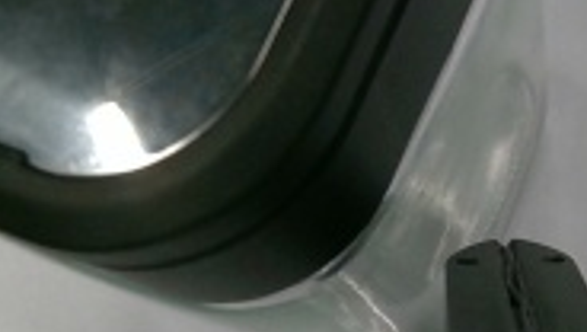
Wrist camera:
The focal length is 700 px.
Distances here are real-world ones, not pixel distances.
* **point-to-point distance the spot at pixel (575, 298)–the spot at pixel (563, 209):** 5.1 centimetres
* **deeper object, the spot at pixel (90, 308) vs the spot at pixel (559, 180):** the spot at pixel (90, 308)
* **depth at the spot at pixel (575, 298):** 7.9 centimetres
* **Euclidean the spot at pixel (559, 180)–the spot at pixel (90, 308):** 10.0 centimetres
